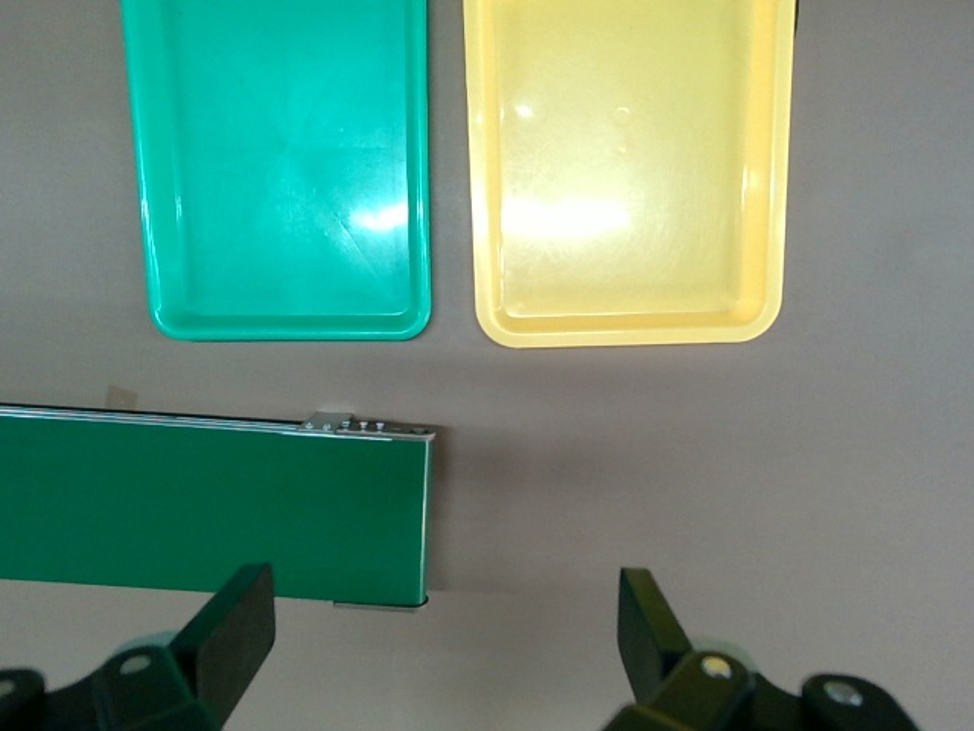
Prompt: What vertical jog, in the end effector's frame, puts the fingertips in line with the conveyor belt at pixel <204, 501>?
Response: down: 94 mm

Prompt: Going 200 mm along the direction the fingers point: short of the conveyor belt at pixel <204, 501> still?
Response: yes

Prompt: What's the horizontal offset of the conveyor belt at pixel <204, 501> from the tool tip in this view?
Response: left: 231 mm

